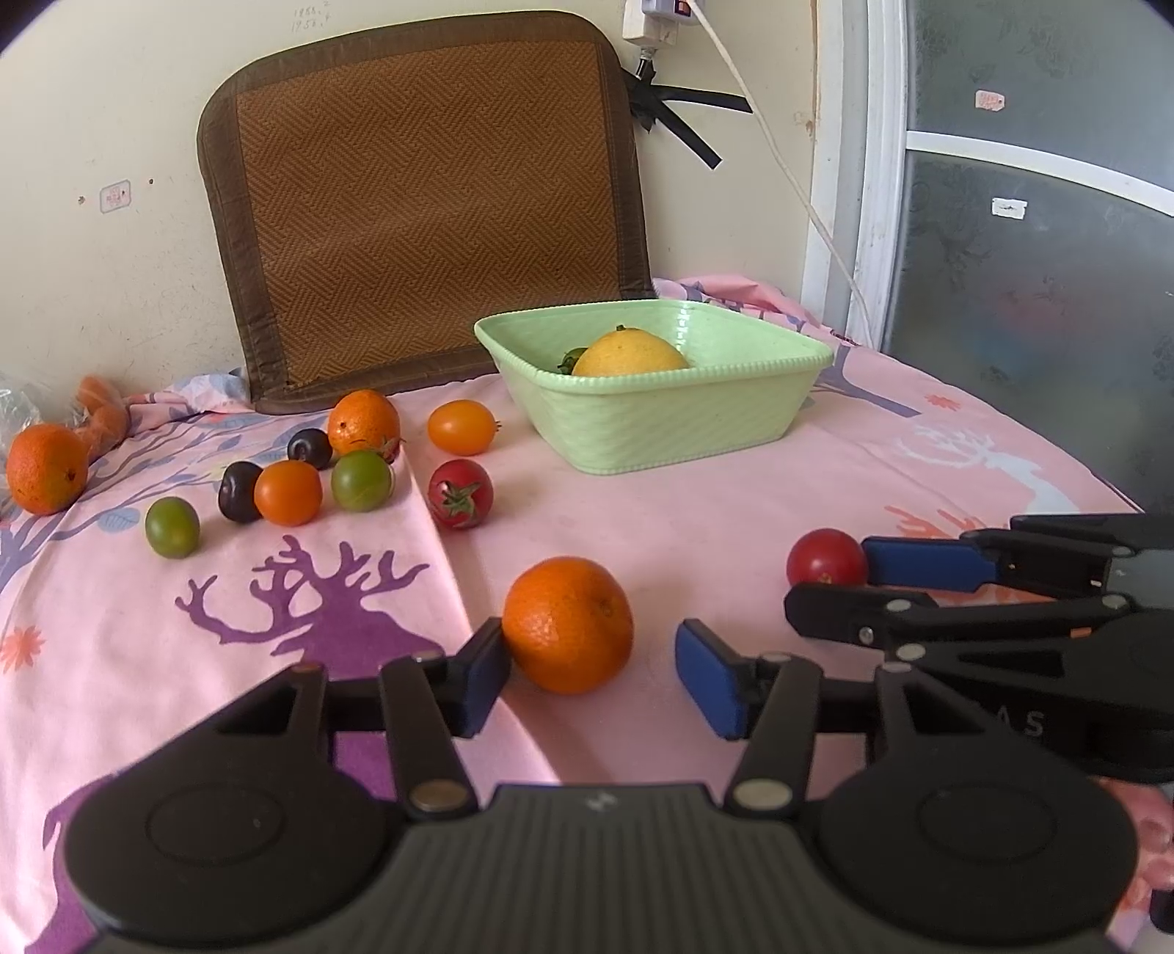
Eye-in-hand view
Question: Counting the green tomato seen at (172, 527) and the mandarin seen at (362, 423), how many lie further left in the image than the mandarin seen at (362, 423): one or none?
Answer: one

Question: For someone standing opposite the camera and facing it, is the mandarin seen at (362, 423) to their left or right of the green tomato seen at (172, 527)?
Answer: left

